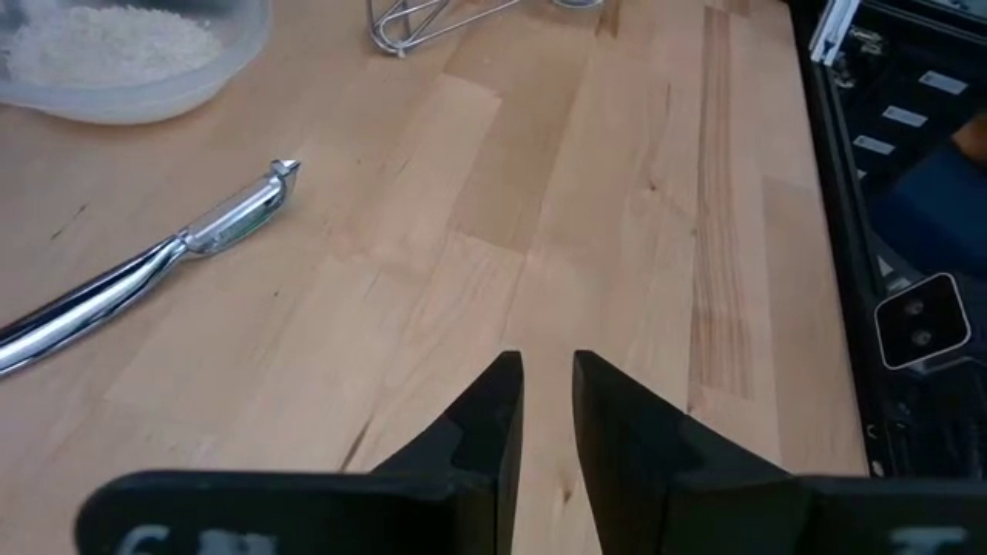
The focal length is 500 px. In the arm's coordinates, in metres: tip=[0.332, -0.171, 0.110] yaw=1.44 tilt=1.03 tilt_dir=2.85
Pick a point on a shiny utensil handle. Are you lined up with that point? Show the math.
Shiny utensil handle: at (73, 315)
Where the gripper would land if it went straight down: (454, 499)
Offset right in the image ≈ -0.160 m
Offset up in the image ≈ 0.061 m
Image right, in the arm's axes = (cos(yaw), sin(yaw)) = (cos(1.44), sin(1.44)) = (0.130, 0.991)
Image up, in the arm's axes = (-sin(yaw), cos(yaw)) = (-0.991, 0.130)
Move = offset right × image right + offset up × image up = -0.160 × (0.130, 0.991) + 0.061 × (-0.991, 0.130) = (-0.081, -0.151) m
Goal = tip + move = (0.332, -0.171) + (-0.081, -0.151) = (0.251, -0.322) m
Length of the move = √((-0.081)² + (-0.151)²) = 0.171 m
Lined up (within 0.02 m)? 0.171 ≥ 0.02, so no
